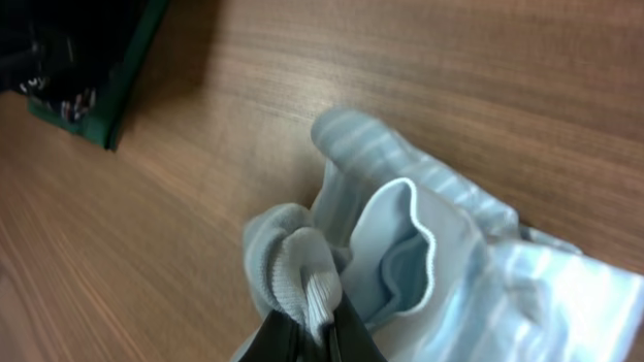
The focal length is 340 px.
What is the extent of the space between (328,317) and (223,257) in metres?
0.208

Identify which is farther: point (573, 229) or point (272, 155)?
point (272, 155)

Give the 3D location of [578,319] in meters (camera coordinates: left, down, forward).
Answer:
(-0.108, 0.058, 0.140)

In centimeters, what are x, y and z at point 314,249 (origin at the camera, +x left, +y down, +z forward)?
(0.2, 1.9, 9.1)

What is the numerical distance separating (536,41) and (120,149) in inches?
14.98

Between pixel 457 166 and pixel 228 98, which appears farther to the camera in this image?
pixel 228 98

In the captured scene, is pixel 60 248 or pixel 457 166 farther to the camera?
pixel 60 248

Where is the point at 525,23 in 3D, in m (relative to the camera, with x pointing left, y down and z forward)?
(-0.114, -0.088, 0.186)

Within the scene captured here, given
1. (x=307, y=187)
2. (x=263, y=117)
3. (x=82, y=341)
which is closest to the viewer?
(x=307, y=187)

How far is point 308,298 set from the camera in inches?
3.10

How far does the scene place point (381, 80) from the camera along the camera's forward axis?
22.3cm

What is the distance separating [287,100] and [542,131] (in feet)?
0.553

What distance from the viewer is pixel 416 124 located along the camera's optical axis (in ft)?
0.679

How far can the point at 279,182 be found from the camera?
0.250m

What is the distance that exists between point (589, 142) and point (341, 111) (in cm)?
13.7

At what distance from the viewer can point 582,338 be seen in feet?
0.458

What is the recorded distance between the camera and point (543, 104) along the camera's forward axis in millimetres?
176

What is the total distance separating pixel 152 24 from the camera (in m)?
0.351

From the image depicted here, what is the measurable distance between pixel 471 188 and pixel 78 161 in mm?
433

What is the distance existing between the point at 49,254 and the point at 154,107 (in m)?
0.234

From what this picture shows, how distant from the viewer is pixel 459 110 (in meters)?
0.196

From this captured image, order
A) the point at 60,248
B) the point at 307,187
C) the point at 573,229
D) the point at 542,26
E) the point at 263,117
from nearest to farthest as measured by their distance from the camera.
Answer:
the point at 573,229 → the point at 542,26 → the point at 307,187 → the point at 263,117 → the point at 60,248

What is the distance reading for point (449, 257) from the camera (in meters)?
0.135
